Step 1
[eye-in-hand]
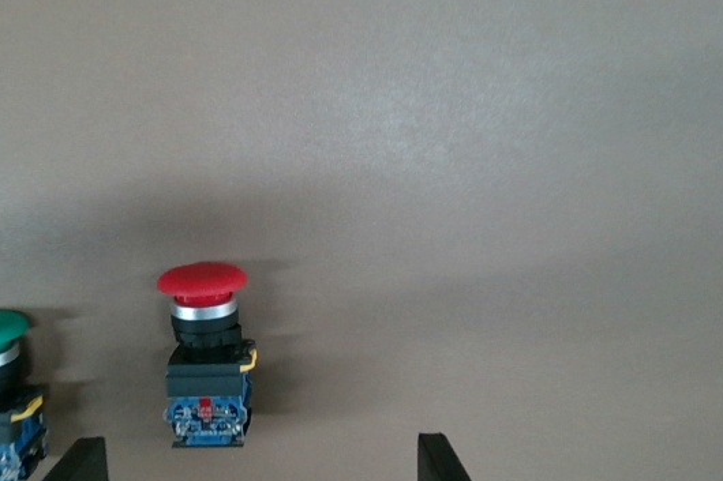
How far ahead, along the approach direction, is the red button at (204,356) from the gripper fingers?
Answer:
6.9 centimeters.
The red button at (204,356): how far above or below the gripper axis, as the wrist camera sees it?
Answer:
Up: 0.6 centimeters.
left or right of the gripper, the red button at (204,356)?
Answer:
Left.
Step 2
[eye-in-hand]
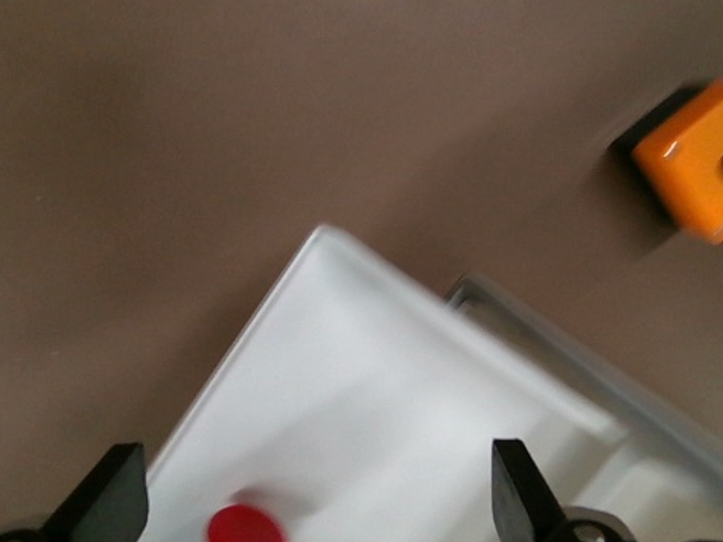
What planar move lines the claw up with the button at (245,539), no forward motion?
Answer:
Left: 4.0 centimeters and down: 9.0 centimeters.
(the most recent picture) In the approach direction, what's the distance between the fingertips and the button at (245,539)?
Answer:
9.4 centimeters.
